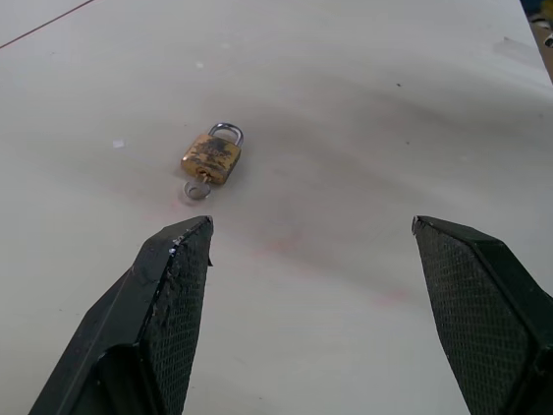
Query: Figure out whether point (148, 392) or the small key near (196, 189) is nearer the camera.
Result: point (148, 392)
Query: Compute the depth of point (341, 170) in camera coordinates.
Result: 206 millimetres
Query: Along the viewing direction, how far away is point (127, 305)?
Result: 64 millimetres
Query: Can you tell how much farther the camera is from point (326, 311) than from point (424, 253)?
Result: 46 millimetres
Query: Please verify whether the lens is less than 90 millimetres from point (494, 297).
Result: yes
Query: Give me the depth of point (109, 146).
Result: 185 millimetres
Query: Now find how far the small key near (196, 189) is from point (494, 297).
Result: 137 millimetres
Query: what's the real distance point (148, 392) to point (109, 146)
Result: 149 millimetres
